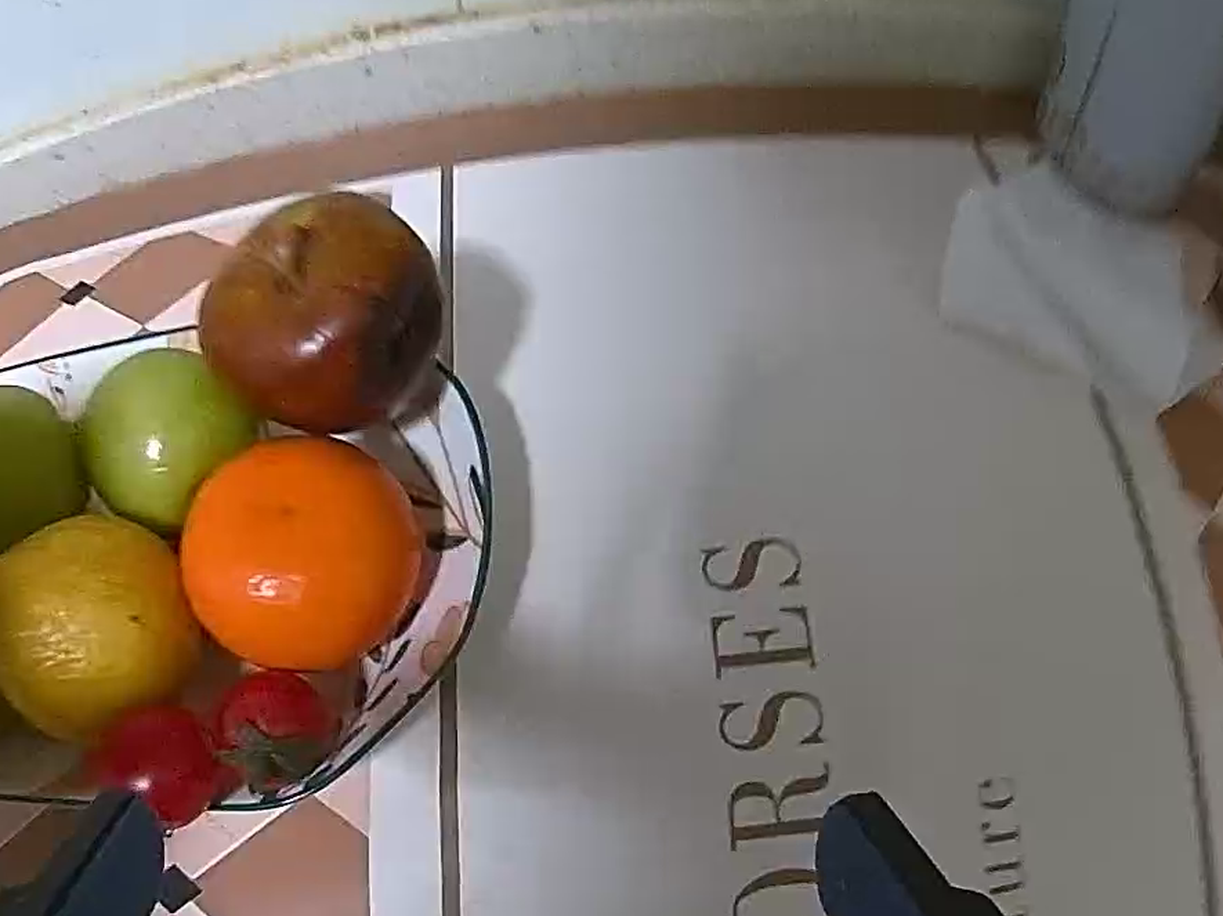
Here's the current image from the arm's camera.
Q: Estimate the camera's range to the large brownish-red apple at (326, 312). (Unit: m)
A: 0.190
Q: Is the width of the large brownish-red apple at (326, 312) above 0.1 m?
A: nope
